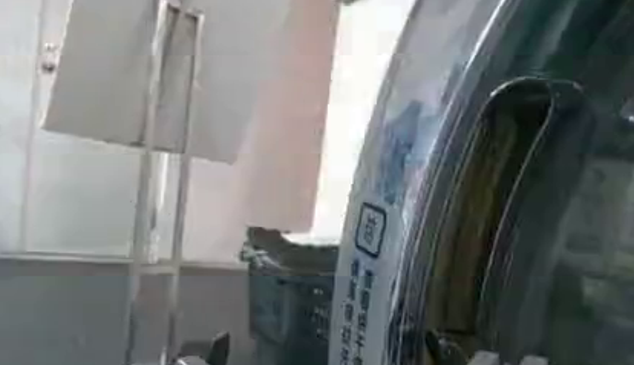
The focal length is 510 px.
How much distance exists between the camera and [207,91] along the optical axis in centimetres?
151.0

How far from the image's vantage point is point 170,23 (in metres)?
1.378

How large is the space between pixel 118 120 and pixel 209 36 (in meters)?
0.367

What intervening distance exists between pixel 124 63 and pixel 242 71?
0.398 meters

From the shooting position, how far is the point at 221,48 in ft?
4.983

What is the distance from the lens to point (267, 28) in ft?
5.383

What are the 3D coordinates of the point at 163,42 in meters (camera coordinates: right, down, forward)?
(-0.406, -0.365, 1.357)

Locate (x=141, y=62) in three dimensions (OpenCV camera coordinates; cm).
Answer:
(-45.4, -30.8, 132.8)

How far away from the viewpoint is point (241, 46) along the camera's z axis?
5.162ft

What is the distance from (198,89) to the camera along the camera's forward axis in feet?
4.864

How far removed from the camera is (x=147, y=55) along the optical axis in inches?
52.79

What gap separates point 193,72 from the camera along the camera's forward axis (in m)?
1.450

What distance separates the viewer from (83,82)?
4.012 ft

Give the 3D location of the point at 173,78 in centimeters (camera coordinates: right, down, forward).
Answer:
(-39.3, -28.0, 140.9)
